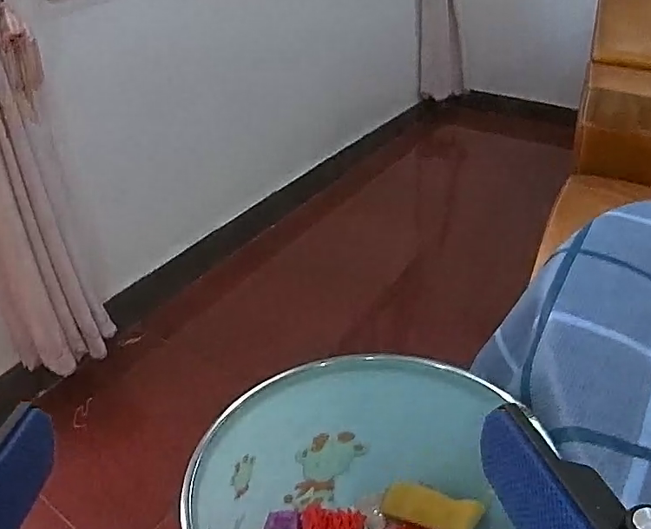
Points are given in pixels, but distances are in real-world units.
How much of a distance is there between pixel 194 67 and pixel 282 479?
47.00 inches

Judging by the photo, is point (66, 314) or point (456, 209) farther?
point (456, 209)

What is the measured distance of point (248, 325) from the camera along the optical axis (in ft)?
4.526

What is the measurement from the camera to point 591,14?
2157 mm

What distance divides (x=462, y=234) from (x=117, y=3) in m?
1.258

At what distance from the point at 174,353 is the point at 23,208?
0.559 m

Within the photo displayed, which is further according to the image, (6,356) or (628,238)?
(6,356)

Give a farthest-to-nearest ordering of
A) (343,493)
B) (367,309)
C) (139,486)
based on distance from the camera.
(367,309), (139,486), (343,493)

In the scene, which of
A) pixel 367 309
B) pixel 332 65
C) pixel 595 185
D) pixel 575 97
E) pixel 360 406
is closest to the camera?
pixel 360 406

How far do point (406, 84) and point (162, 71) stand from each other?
150.1 centimetres

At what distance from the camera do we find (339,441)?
40.5 centimetres

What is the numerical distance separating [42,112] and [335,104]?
1.271m

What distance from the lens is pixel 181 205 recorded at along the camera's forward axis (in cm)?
142.0

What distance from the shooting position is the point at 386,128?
235.4cm

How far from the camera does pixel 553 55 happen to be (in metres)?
2.351

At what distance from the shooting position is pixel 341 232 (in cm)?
178.3

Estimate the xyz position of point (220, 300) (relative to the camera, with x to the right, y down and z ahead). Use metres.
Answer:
(-0.290, 0.102, 1.470)

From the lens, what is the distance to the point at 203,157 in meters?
1.446

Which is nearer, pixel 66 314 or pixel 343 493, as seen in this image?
pixel 343 493

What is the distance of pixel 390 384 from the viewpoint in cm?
37.8

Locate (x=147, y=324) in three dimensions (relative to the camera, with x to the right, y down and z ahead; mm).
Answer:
(-476, 162, 1376)

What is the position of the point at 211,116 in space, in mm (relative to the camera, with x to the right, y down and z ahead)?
(-312, -411, 1424)

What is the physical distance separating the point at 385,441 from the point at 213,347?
95.9cm
